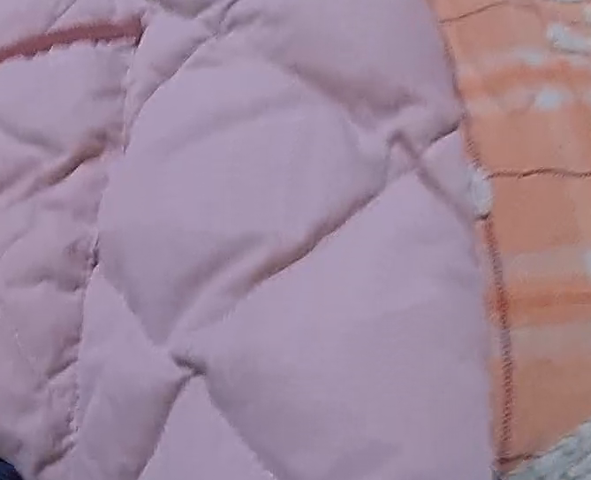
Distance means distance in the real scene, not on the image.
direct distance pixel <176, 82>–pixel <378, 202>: 3 in
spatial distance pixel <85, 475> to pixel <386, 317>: 3 in
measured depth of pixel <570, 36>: 7 in
